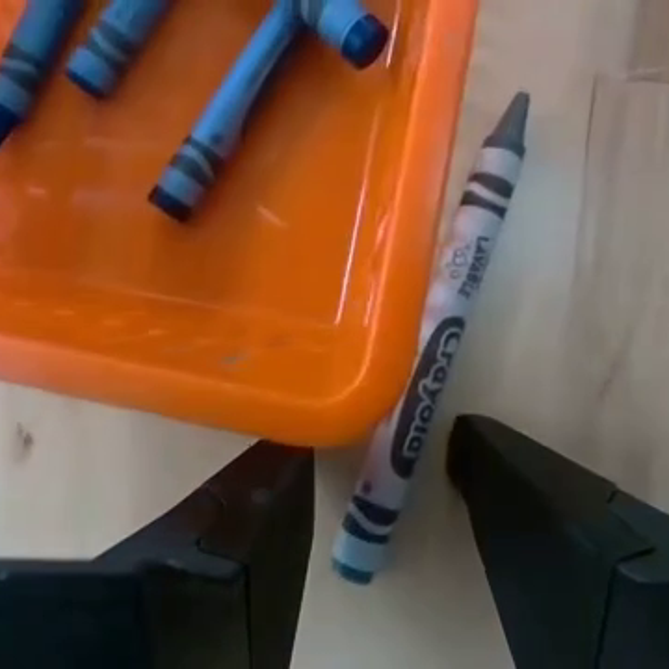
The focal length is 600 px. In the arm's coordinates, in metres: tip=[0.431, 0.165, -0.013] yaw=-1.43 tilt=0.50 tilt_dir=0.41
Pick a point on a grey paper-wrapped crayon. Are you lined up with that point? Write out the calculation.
Grey paper-wrapped crayon: at (400, 437)
Where the gripper would land: (399, 444)
Error right in the picture ≈ 0.001 m
Error up in the picture ≈ 0.002 m
Picture right, in the arm's axes = (cos(yaw), sin(yaw)) = (cos(-1.43), sin(-1.43)) = (0.140, -0.990)
Picture up, in the arm's axes = (-sin(yaw), cos(yaw)) = (0.990, 0.140)
Move = error right · picture right + error up · picture up = 0.001 · (0.140, -0.990) + 0.002 · (0.990, 0.140) = (0.002, -0.001) m
Goal = tip + move = (0.431, 0.165) + (0.002, -0.001) = (0.433, 0.164) m
Length of the move = √(0.002² + (-0.001)²) = 0.002 m
Lined up (within 0.02 m)? 0.002 < 0.02, so yes
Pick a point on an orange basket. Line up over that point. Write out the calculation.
Orange basket: at (2, 270)
Where the gripper would land: (399, 444)
Error right in the picture ≈ -0.075 m
Error up in the picture ≈ 0.034 m
Picture right, in the arm's axes = (cos(yaw), sin(yaw)) = (cos(-1.43), sin(-1.43)) = (0.140, -0.990)
Picture up, in the arm's axes = (-sin(yaw), cos(yaw)) = (0.990, 0.140)
Move = error right · picture right + error up · picture up = -0.075 · (0.140, -0.990) + 0.034 · (0.990, 0.140) = (0.023, 0.079) m
Goal = tip + move = (0.431, 0.165) + (0.023, 0.079) = (0.454, 0.244) m
Length of the move = √(0.023² + 0.079²) = 0.082 m
Lined up to begin with (within 0.02 m)? 0.082 ≥ 0.02, so no
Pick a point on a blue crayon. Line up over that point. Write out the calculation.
Blue crayon: at (39, 52)
Where the gripper would land: (399, 444)
Error right in the picture ≈ -0.065 m
Error up in the picture ≈ 0.073 m
Picture right, in the arm's axes = (cos(yaw), sin(yaw)) = (cos(-1.43), sin(-1.43)) = (0.140, -0.990)
Picture up, in the arm's axes = (-sin(yaw), cos(yaw)) = (0.990, 0.140)
Move = error right · picture right + error up · picture up = -0.065 · (0.140, -0.990) + 0.073 · (0.990, 0.140) = (0.063, 0.075) m
Goal = tip + move = (0.431, 0.165) + (0.063, 0.075) = (0.494, 0.240) m
Length of the move = √(0.063² + 0.075²) = 0.098 m
Lined up to begin with (within 0.02 m)? 0.098 ≥ 0.02, so no
